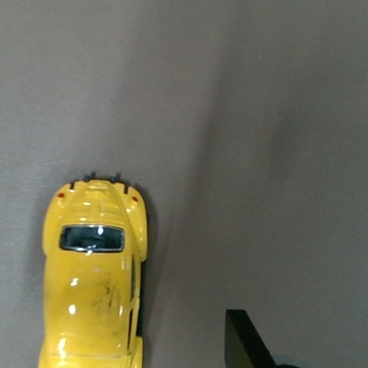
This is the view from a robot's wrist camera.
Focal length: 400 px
My fingers vs the car at (x=93, y=297): how far apart, left to right in inches?
left: 0.3 in
At what distance from the camera does the car at (x=93, y=297) appear?
A: 6.4 in
B: 10.3 in
A
